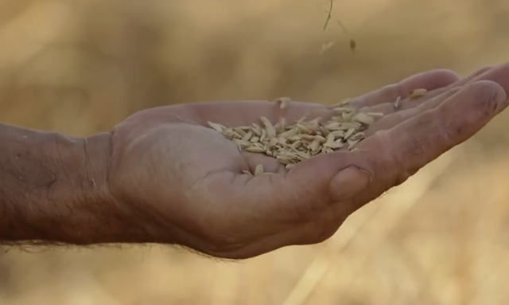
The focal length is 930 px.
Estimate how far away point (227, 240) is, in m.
0.39
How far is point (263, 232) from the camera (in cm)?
38.3
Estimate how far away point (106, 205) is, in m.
0.43
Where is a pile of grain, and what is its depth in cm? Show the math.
Location: (301, 135)
Endpoints: (210, 126), (382, 115)
Size in pixels = sqrt((382 - 210)^2 + (126 - 115)^2) = 172 px
Real size: about 8.0 cm
Distance from the camera = focal length * real size / size in pixels = 930 * 8.0 / 172 = 43.3 cm
